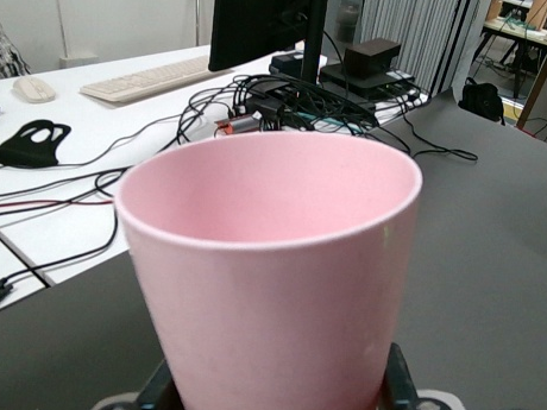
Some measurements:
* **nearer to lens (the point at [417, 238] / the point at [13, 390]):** The point at [13, 390]
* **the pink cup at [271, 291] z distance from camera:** 3.3 inches
